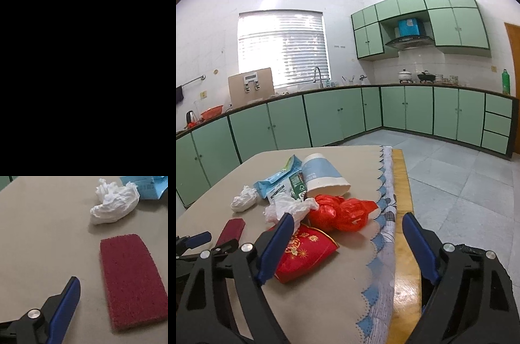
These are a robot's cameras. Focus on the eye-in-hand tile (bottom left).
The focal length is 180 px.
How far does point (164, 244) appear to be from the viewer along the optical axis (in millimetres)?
153

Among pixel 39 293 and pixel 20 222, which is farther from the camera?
pixel 20 222

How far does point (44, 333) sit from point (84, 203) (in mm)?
183

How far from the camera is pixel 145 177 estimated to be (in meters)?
0.173

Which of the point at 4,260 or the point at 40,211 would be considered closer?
the point at 4,260

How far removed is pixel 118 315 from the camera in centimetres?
11.2

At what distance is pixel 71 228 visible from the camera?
194 mm

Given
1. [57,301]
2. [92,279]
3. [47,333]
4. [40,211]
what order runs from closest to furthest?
[47,333] < [57,301] < [92,279] < [40,211]

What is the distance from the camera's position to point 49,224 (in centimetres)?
20.8

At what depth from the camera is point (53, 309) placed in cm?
8.9

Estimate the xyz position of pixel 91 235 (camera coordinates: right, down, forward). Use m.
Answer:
(0.007, -0.025, 0.181)

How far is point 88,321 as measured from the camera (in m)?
0.125

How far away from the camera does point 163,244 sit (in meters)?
0.153

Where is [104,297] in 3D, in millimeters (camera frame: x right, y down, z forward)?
(15, 29, 135)

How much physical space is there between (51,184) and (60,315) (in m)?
0.254

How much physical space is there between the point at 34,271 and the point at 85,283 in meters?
0.053

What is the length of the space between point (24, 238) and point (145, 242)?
0.451ft

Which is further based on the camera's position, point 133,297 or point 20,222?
point 20,222

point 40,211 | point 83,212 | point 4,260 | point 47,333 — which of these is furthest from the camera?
point 40,211

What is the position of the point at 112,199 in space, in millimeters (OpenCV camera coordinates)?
(27, -59, 162)

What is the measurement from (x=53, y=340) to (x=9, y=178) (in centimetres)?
159.7

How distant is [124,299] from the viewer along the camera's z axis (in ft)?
0.387

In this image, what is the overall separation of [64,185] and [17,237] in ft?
0.405
